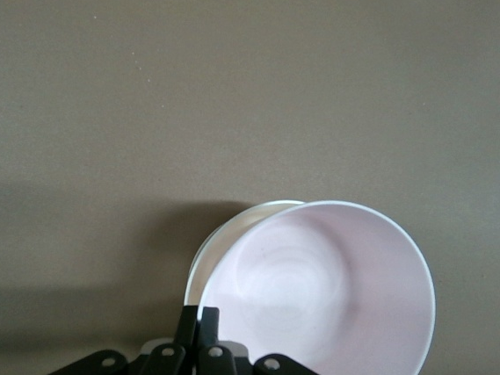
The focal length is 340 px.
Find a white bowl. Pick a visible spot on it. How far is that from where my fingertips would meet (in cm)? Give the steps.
Where the fingertips would meet: pixel (200, 340), depth ≈ 16.4 cm
White bowl: pixel (325, 286), depth ≈ 19.4 cm
Ahead = object depth − fingertip depth = 19.4 − 16.4 = 3.0 cm
Right of the fingertips ≈ 7.0 cm
Down from the fingertips ≈ -1.9 cm
Total distance = √(ahead² + right² + down²) = √(3.0² + 7.0² + (-1.9)²) = 7.8 cm
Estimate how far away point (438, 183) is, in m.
0.279
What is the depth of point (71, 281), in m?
0.203
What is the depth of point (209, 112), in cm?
22.2
